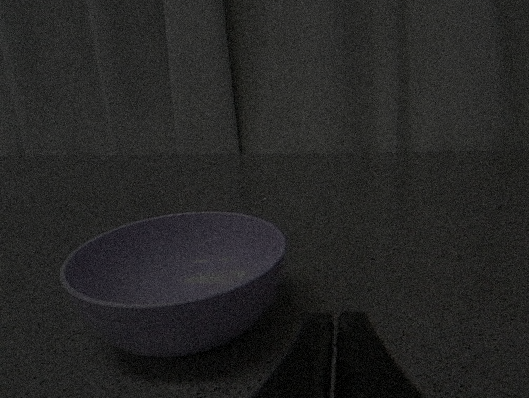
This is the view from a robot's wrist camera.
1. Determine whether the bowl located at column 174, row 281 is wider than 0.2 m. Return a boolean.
false
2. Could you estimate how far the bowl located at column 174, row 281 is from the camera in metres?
0.372 m
